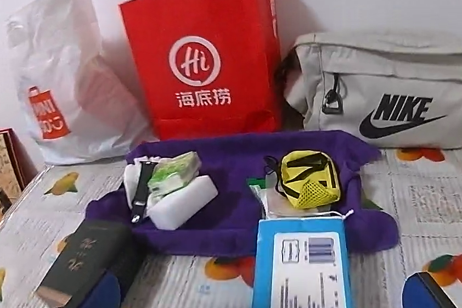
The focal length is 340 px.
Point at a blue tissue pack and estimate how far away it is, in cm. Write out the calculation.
Pixel: (299, 297)
Opposite edges: (251, 299), (350, 295)
Size in the image = sqrt((350 - 251)**2 + (299 - 295)**2) = 99 px
Actual size ~ 8.5 cm
Distance from the camera = focal length * actual size / size in the image = 340 * 8.5 / 99 = 29.2 cm
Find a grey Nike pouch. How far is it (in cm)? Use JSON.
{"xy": [398, 89], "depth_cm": 46.4}
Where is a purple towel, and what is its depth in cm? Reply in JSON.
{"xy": [211, 237], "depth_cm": 37.4}
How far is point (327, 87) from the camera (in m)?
0.507
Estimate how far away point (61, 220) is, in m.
0.474
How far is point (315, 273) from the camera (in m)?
0.290
